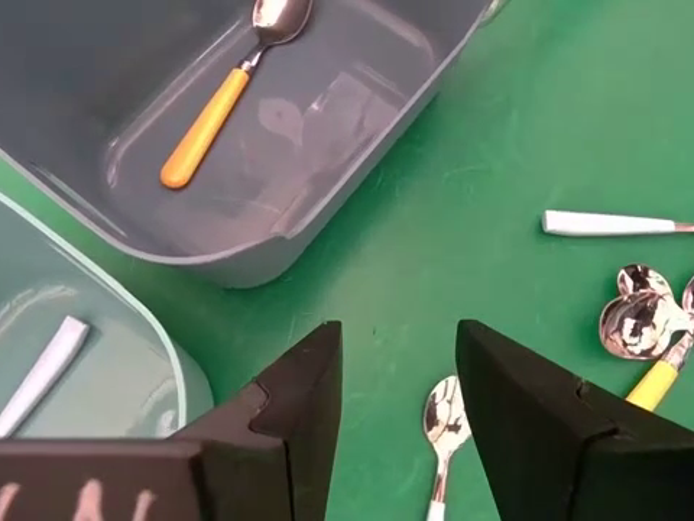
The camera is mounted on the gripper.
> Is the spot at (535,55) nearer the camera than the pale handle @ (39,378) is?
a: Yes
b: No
b
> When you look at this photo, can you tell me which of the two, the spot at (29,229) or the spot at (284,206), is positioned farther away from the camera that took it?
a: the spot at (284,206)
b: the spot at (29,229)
a
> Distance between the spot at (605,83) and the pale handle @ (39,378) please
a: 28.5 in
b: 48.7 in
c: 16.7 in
c
